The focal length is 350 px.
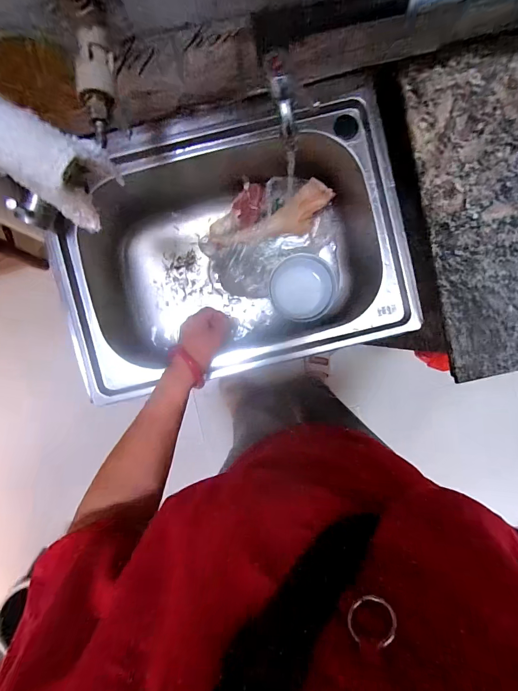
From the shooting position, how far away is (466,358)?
0.533 metres

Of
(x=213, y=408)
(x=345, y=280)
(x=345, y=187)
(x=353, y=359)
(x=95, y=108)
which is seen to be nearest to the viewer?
(x=95, y=108)

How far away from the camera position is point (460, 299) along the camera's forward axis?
1.738 feet

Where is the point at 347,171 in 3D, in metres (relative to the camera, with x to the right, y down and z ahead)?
(0.153, -0.301, 0.601)

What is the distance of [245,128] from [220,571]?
576mm

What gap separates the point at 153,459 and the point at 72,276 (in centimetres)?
31.7

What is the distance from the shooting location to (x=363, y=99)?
20.43 inches

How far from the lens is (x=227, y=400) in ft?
4.000

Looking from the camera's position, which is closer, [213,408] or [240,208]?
[240,208]

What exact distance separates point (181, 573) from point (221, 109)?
581 millimetres

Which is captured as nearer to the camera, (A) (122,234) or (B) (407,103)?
(B) (407,103)

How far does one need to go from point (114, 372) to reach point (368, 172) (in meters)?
0.505

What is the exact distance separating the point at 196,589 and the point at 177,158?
0.556 m

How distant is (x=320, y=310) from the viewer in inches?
27.24

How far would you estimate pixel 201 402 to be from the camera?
1242 millimetres

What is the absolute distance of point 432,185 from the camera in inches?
20.49

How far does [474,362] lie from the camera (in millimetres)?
533

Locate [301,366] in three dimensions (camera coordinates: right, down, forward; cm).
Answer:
(15.3, 7.5, 125.2)

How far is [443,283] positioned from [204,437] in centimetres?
94.9

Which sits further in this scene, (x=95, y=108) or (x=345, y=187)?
(x=345, y=187)

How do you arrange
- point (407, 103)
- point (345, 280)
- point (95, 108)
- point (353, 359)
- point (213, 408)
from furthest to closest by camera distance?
1. point (353, 359)
2. point (213, 408)
3. point (345, 280)
4. point (407, 103)
5. point (95, 108)

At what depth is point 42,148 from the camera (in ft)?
0.918

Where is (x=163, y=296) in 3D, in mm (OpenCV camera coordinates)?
(-193, -99, 706)
